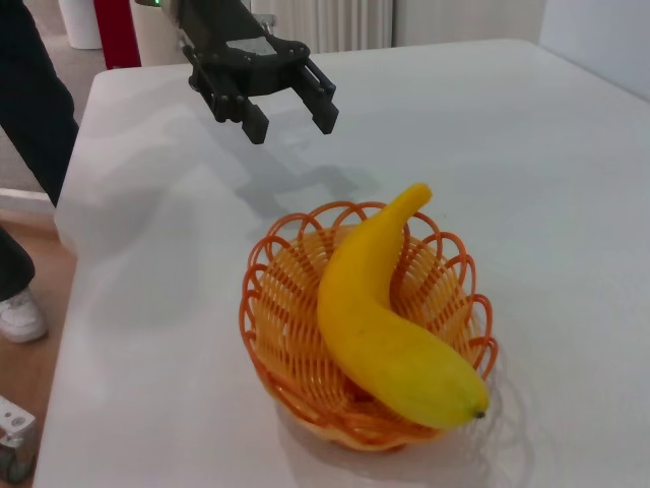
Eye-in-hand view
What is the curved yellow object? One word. Banana
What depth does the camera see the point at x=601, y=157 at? 55.2cm.
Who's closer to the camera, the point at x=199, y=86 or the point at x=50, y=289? The point at x=199, y=86.
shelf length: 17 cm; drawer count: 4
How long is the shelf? The shelf is 17 cm long.
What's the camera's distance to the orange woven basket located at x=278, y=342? 31.8cm.
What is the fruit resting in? The banana is resting in an orange woven basket.
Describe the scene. A yellow banana lies in an orange woven basket on a white table. A black robotic gripper hangs over the far side of the table. At the left edge, part of a person in dark trousers and a white shoe can be seen.
